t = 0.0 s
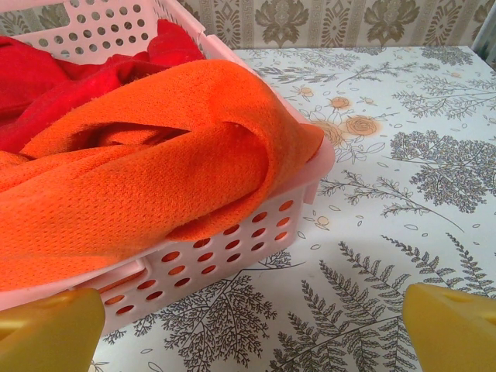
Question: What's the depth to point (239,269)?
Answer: around 18.4 cm

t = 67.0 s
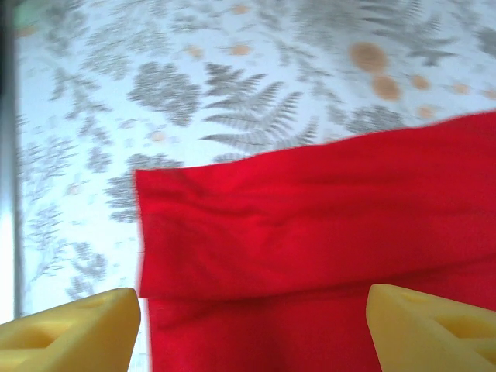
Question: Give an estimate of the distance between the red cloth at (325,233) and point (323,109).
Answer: around 11.7 cm

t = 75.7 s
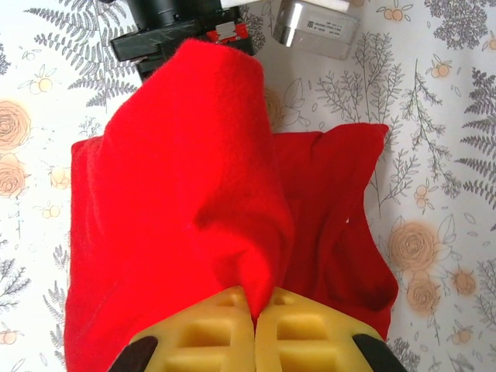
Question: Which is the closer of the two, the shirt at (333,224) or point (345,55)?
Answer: point (345,55)

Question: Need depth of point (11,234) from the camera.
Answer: around 22.7 cm

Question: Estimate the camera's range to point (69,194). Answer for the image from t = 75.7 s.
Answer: around 23.2 cm

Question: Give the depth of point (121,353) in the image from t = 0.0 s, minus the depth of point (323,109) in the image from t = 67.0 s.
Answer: -11.6 cm

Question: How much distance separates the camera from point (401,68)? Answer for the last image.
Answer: around 25.4 cm

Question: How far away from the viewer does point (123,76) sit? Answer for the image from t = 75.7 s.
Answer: around 23.6 cm

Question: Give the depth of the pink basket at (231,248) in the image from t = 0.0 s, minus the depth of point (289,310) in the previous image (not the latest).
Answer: -3.7 cm

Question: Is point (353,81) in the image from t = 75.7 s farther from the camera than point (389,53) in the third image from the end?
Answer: no

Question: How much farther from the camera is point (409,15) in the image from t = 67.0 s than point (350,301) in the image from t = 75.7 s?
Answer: 9.9 cm

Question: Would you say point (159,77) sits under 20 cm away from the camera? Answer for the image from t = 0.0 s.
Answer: yes

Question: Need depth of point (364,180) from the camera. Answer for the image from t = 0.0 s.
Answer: around 23.0 cm

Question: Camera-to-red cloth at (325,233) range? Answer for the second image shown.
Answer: around 21.5 cm

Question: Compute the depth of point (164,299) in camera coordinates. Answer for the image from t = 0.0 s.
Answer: around 16.2 cm

